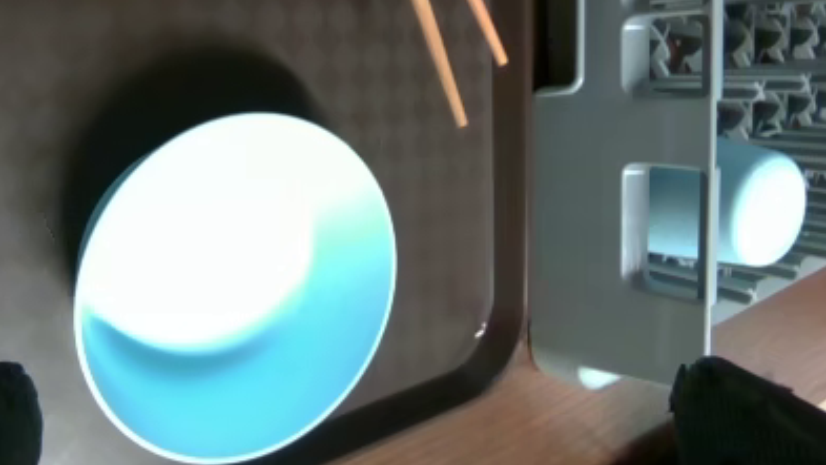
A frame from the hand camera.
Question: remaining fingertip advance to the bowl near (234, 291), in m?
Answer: 0.152 m ahead.

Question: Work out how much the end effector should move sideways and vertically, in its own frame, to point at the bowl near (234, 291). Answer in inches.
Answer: Move the gripper 1.8 in to the left and 3.9 in down.

